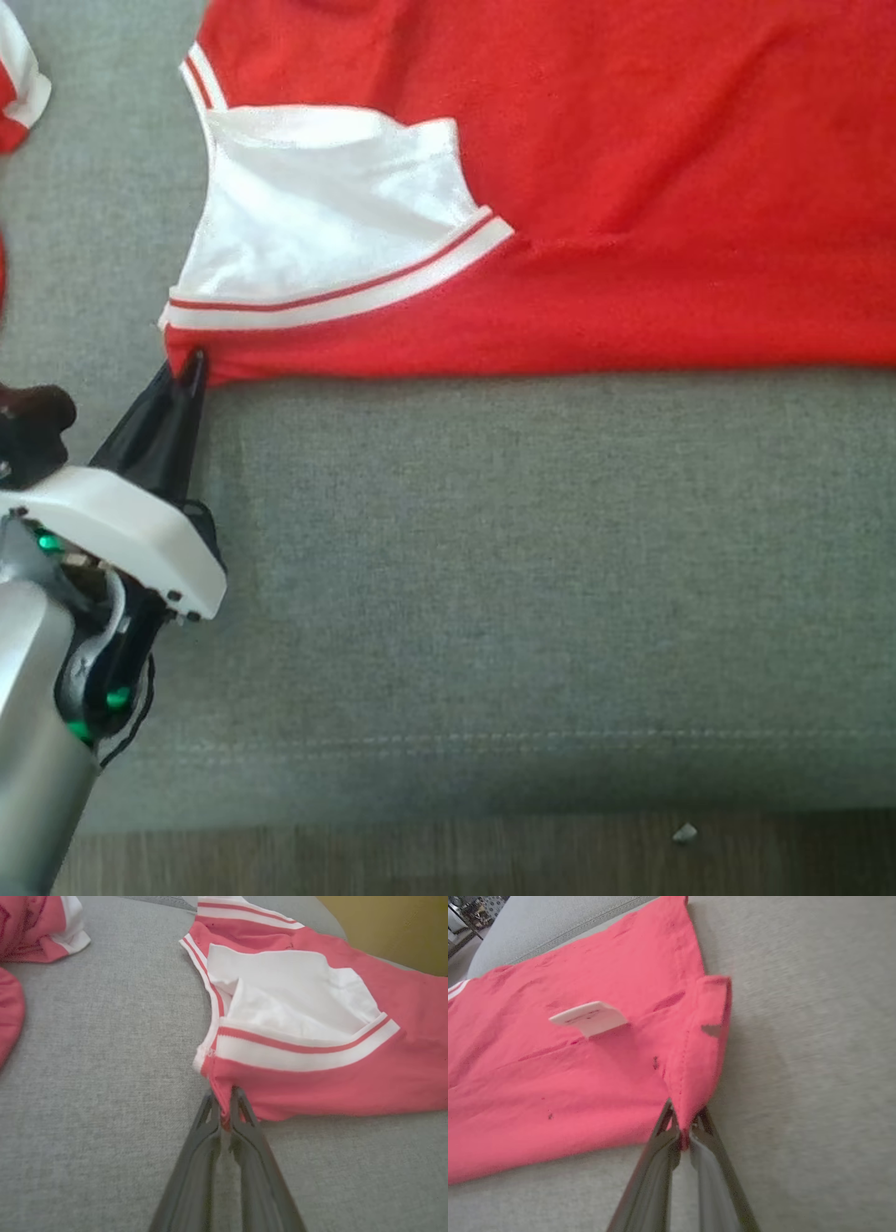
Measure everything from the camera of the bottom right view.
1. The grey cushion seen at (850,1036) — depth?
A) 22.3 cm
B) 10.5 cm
B
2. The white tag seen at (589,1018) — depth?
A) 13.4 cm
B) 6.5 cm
A
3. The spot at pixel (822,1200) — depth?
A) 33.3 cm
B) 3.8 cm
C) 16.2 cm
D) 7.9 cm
D
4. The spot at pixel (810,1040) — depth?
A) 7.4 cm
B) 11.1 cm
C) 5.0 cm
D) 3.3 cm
B
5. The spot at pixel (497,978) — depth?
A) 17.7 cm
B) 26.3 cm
B
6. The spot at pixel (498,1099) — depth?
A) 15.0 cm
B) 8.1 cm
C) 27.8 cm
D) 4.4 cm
A
